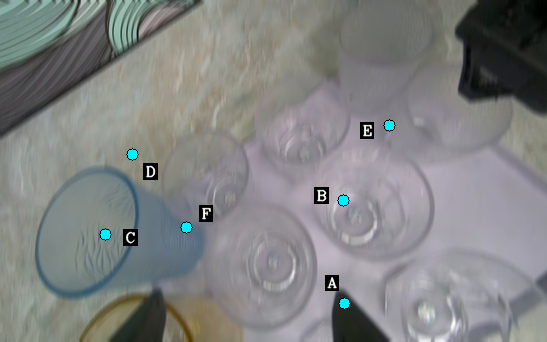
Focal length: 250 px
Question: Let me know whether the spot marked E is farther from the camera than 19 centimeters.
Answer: Yes

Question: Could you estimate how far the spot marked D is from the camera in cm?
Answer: Around 35.5 centimeters.

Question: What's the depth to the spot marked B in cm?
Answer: Approximately 29.2 centimeters.

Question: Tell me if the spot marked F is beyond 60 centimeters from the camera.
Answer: No

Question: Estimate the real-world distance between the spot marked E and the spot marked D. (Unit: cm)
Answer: Estimated: 34.6 centimeters.

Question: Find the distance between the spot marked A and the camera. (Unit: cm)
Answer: Roughly 8.9 centimeters from the viewpoint.

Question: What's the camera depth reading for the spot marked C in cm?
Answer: Approximately 22.7 centimeters.

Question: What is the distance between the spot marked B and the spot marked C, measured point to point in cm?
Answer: Close to 24.3 centimeters.

